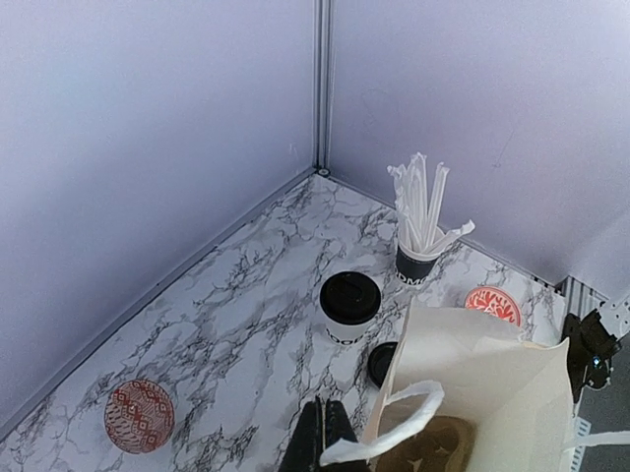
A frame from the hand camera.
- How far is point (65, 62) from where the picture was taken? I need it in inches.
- 12.0 in.
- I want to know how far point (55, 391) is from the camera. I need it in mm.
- 435 mm.
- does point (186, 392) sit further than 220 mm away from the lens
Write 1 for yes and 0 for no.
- 1
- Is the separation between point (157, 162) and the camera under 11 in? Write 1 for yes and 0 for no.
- 0
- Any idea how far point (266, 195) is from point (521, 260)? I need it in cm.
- 64.8 cm.
